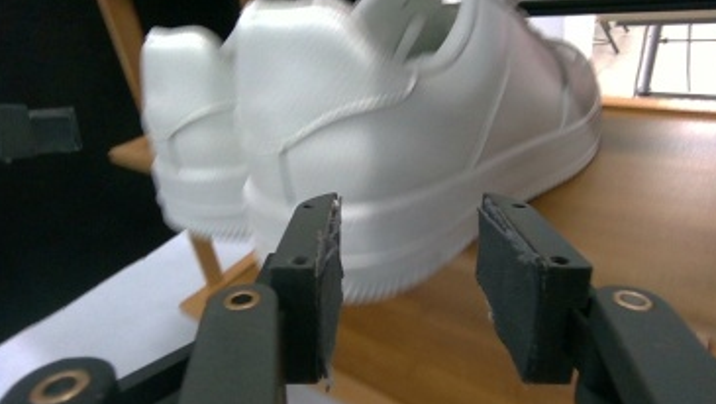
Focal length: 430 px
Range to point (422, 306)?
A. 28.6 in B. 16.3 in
B.

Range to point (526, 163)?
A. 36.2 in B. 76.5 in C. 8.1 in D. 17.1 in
C.

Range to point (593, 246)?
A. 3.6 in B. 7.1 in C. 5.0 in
B.

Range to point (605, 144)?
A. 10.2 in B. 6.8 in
A.

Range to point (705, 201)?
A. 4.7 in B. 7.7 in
B.

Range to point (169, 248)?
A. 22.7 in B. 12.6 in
A.

